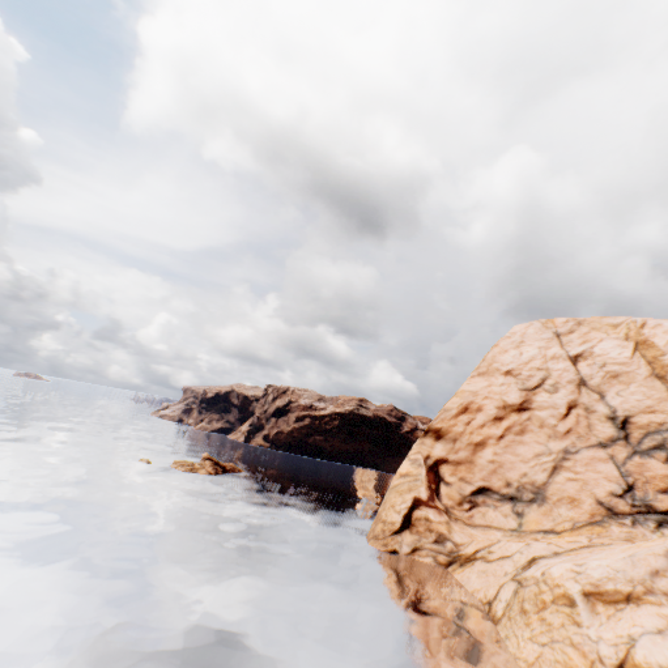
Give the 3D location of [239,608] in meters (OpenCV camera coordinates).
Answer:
(-4.60, 13.75, 20.63)

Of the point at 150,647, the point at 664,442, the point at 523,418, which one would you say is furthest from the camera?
the point at 523,418

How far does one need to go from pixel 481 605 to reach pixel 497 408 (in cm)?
2405

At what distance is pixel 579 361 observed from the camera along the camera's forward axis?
45011mm

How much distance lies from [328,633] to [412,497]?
1953cm

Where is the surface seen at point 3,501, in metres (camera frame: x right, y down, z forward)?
(-23.39, 12.11, 31.29)

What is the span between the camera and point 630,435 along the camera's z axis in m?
36.9

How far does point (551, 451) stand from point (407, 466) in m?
14.7

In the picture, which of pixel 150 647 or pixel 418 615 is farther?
pixel 418 615

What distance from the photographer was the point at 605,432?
127ft

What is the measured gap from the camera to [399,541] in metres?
34.2

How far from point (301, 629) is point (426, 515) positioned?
62.7 ft

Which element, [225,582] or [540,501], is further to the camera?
[540,501]

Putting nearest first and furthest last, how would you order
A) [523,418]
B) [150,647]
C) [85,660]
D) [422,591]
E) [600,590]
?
[85,660] < [150,647] < [600,590] < [422,591] < [523,418]

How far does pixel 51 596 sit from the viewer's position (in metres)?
19.3

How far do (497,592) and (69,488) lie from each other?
35586 millimetres

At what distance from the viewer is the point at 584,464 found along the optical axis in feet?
122

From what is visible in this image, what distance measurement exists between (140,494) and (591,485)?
1618 inches

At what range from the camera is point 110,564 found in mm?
23535

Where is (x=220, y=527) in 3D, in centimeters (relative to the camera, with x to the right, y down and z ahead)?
(-887, 1551, 3332)

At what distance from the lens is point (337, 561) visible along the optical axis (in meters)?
29.7

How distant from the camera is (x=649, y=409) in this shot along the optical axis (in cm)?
3697

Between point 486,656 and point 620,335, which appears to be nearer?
point 486,656
